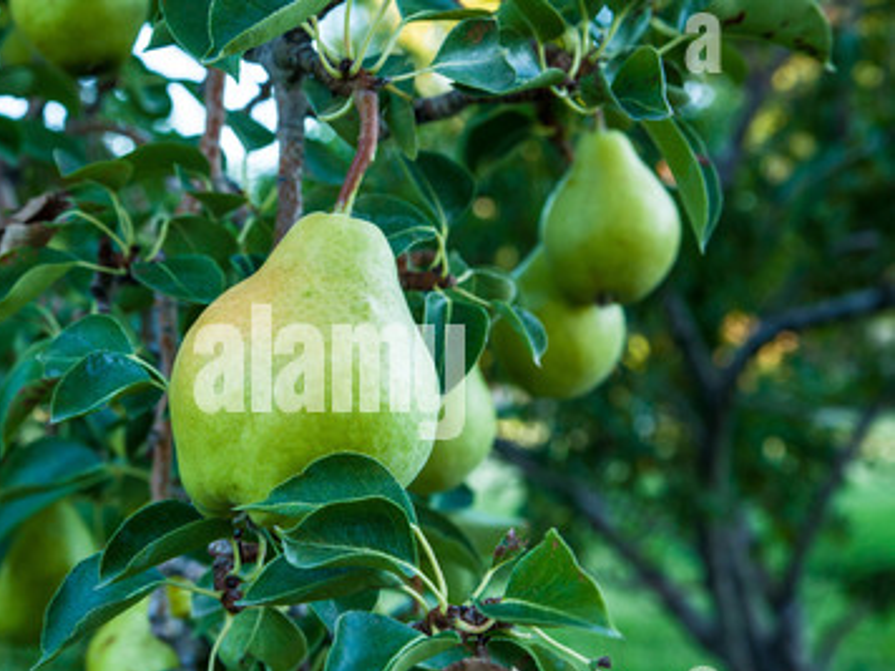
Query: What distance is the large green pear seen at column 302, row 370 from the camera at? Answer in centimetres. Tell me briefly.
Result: Close to 45.1 cm.
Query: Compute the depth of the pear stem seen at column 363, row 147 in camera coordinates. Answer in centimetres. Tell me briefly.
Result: 49.8 cm or so.
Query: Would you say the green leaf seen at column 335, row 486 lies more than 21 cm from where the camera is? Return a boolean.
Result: true
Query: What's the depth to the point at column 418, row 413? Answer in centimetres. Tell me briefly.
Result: 46.9 cm from the camera.
